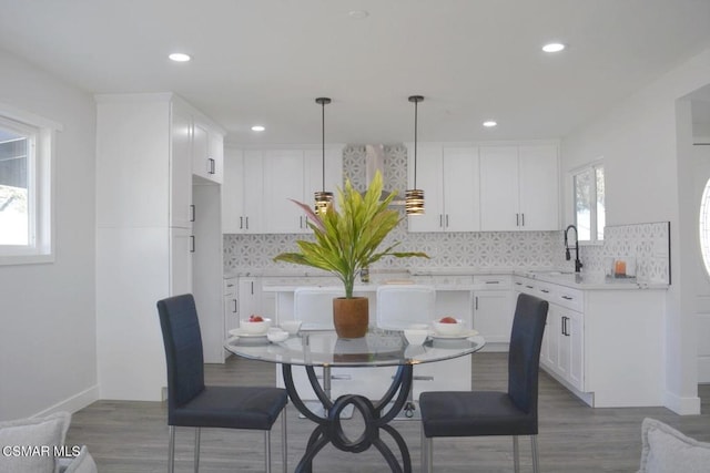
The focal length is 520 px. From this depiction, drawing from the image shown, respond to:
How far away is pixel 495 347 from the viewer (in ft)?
19.6

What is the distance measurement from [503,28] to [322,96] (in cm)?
175

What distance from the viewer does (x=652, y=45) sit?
3.26m

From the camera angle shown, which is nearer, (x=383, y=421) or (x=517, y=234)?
(x=383, y=421)

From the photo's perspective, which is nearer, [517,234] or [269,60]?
[269,60]

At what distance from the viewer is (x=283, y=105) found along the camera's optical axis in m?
4.59

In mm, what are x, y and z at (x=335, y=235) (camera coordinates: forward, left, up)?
(2482, 92, 5)

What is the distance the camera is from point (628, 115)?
173 inches

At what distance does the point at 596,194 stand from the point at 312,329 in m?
3.77

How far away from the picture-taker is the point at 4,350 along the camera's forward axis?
3.21 metres

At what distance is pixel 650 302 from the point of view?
389 centimetres

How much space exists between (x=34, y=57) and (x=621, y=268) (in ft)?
15.2

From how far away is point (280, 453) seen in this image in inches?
122

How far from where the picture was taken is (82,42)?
315cm

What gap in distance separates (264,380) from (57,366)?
1.69 m

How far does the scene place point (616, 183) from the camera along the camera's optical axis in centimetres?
461

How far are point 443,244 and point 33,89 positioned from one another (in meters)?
4.59

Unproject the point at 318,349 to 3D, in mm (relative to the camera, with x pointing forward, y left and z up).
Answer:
(2316, 160, -502)

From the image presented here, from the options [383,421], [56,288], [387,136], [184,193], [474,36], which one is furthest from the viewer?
[387,136]

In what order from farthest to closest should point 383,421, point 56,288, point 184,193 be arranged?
point 184,193 > point 56,288 > point 383,421

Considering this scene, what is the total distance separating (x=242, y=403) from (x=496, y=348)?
417 centimetres

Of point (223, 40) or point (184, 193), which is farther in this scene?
point (184, 193)

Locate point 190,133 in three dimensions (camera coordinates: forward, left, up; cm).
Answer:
(453, 143, 89)
